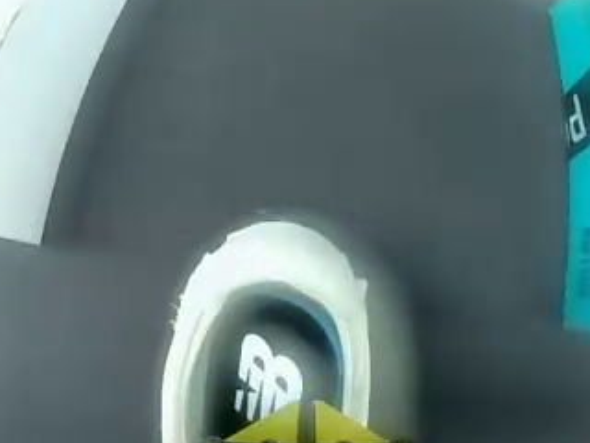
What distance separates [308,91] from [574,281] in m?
0.218

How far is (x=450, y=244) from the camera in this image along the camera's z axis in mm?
227

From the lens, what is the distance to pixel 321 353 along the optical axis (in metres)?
0.135

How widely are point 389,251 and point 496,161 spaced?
0.101m

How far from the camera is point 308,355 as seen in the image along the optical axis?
136 millimetres

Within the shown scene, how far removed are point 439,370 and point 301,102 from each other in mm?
187

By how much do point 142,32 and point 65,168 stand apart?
112 millimetres

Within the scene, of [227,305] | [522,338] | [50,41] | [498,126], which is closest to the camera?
[227,305]

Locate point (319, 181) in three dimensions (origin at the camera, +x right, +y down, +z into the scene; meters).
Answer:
(0.015, -0.024, 0.230)

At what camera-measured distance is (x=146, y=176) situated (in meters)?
0.228

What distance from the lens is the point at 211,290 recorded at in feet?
0.460

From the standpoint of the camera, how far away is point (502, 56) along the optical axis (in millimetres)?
253

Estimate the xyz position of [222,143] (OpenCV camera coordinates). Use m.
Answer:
(-0.045, -0.048, 0.233)

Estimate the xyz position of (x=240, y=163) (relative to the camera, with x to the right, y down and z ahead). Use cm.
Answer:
(-3.3, -3.5, 23.1)

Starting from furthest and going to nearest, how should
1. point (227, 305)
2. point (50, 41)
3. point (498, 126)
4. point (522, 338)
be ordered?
point (498, 126), point (522, 338), point (50, 41), point (227, 305)

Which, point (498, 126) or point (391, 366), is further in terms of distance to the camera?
point (498, 126)

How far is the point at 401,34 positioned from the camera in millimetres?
251

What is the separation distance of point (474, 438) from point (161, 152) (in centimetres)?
27.3

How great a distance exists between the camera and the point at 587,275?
0.198 meters

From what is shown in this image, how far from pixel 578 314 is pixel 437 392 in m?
0.109

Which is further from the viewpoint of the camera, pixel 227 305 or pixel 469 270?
pixel 469 270

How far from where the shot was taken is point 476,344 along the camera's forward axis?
0.712 ft

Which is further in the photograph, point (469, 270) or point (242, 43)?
point (242, 43)
